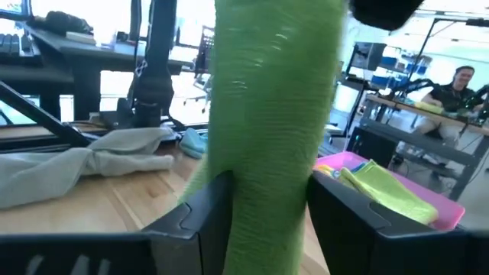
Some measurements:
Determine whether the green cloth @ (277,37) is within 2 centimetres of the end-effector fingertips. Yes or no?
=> no
